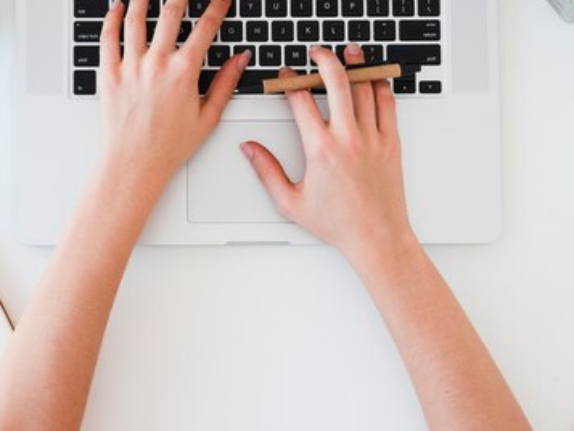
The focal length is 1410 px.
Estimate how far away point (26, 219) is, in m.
1.03
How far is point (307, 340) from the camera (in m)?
1.04
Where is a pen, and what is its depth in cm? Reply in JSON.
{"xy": [317, 77], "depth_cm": 102.8}
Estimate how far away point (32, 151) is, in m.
1.03
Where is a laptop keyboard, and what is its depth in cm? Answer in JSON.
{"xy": [278, 10], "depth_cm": 104.1}
